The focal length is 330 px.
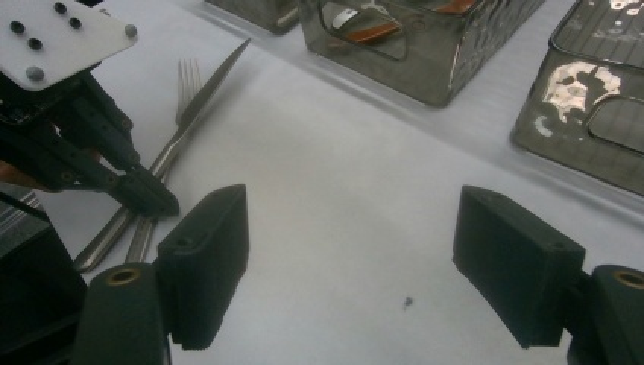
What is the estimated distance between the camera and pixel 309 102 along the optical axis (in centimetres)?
28.2

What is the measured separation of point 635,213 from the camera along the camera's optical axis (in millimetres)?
191

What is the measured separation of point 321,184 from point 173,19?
12.15 inches

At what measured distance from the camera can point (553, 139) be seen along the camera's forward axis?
0.20 m

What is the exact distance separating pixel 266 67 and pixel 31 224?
1.38m

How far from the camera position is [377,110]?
0.27 meters

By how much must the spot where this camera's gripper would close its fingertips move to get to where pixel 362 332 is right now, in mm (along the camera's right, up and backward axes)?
(14, -74, -69)

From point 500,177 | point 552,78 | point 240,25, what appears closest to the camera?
point 552,78

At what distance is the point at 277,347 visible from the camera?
0.18 meters

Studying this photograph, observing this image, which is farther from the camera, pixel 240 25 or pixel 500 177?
pixel 240 25

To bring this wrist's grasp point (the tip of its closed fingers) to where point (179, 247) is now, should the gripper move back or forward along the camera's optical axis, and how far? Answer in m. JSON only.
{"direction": "back", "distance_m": 0.045}

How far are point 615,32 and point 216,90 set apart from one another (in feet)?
1.13

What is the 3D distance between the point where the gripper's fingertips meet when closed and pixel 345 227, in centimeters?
10.6

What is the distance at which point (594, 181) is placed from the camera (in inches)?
8.06

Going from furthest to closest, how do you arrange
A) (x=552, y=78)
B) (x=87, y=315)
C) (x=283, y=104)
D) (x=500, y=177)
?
(x=283, y=104) → (x=500, y=177) → (x=552, y=78) → (x=87, y=315)

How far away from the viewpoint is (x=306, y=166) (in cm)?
24.7

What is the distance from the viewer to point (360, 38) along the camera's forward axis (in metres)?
0.30

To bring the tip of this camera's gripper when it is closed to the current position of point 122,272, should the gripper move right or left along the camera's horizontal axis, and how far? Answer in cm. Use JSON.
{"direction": "left", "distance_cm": 4.9}

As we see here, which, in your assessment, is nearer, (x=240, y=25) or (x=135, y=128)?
(x=135, y=128)

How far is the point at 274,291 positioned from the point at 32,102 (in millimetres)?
166

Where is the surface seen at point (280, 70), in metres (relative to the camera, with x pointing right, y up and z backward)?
(-0.038, 0.107, -0.310)

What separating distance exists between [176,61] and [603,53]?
38.7 cm

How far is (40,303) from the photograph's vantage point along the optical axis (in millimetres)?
265

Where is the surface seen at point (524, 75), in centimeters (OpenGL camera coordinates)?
(16.2, 8.6, -26.0)

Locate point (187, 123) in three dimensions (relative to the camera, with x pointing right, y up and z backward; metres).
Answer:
(-0.116, 0.052, -0.287)

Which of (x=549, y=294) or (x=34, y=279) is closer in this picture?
(x=549, y=294)

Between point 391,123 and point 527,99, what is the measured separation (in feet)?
0.30
